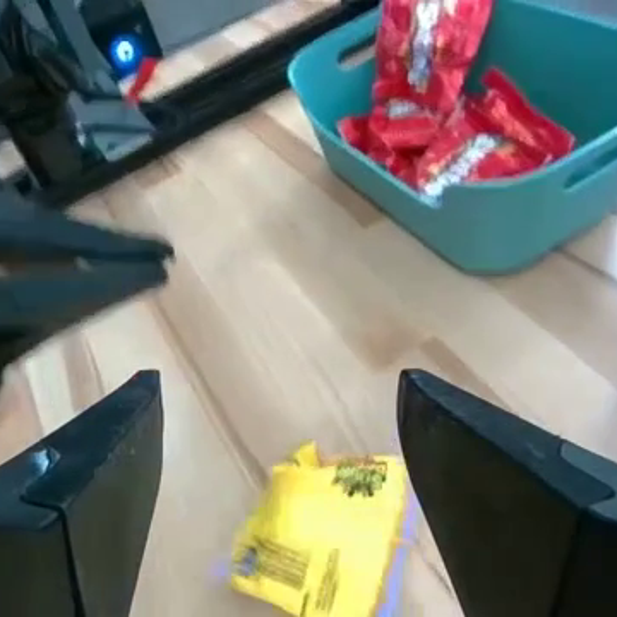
| the yellow Sour Patch packet left or right of hand | right |
| hand-cam up/down offset from the tool axis to the yellow Sour Patch packet (centimeters) | down 12 |
